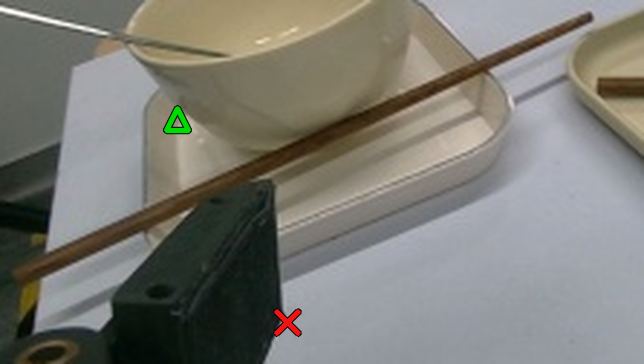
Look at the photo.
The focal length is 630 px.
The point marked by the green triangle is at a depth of 33.6 centimetres.
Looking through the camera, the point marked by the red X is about 21.6 centimetres away.
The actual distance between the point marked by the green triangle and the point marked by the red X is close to 15.6 centimetres.
